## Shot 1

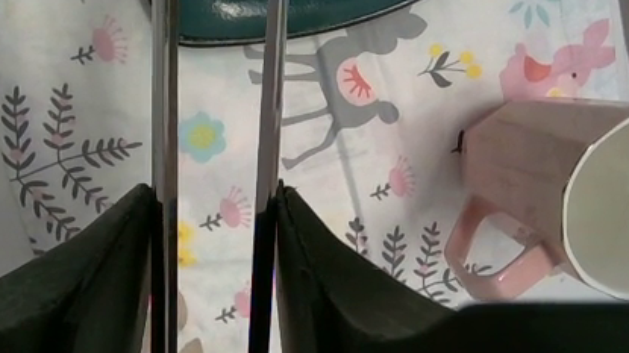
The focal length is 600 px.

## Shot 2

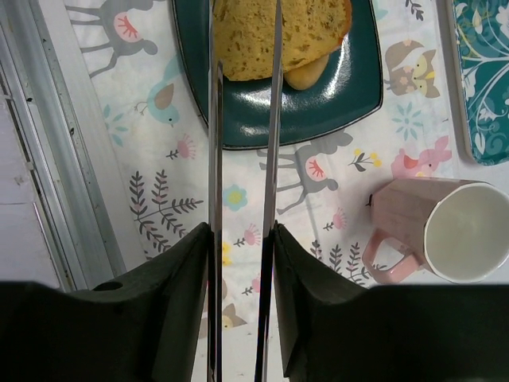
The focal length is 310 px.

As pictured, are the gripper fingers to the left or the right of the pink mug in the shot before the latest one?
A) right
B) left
B)
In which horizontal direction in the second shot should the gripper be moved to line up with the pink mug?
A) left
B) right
B)
